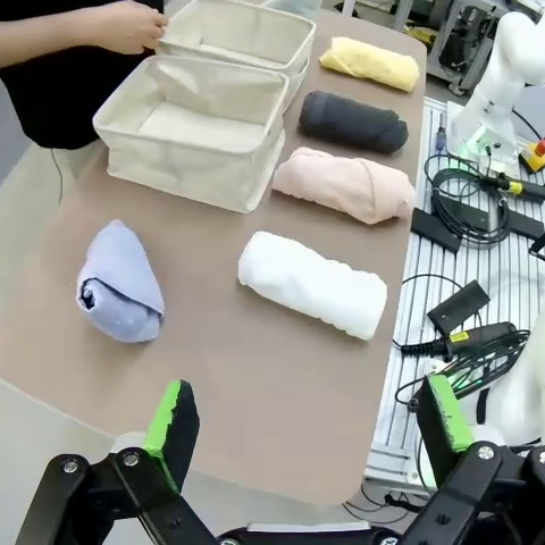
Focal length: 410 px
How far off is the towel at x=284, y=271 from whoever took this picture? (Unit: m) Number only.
0.548
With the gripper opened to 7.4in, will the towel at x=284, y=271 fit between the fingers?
Yes.
